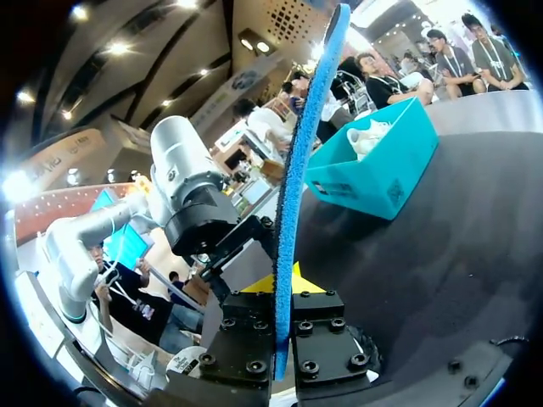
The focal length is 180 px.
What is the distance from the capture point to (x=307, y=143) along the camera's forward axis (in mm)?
60

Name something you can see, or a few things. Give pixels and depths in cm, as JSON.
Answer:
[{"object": "insole", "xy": [299, 187], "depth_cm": 6.3}]

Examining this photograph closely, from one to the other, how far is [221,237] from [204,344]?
46.4 cm

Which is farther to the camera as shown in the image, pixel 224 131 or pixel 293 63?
pixel 224 131

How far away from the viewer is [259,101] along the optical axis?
5.713 m

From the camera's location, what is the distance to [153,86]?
3605 mm

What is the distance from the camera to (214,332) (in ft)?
1.406

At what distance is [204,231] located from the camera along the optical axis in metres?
0.173

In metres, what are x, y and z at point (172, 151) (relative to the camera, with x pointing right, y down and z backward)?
(-0.173, -0.089, -0.229)

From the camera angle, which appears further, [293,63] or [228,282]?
[293,63]

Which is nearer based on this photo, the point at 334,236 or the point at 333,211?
the point at 334,236

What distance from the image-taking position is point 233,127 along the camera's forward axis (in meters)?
6.117

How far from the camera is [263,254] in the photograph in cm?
64.4

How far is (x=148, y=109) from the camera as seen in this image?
4299 millimetres

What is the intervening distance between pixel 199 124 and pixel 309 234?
7172 millimetres

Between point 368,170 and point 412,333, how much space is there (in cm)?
25.7

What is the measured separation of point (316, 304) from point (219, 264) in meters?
0.188

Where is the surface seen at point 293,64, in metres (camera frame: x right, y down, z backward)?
(0.322, -4.952, -4.634)
